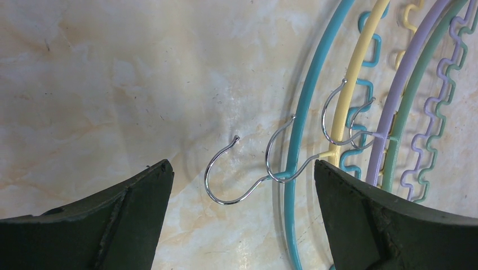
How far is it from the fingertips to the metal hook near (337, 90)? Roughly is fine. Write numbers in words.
eleven centimetres
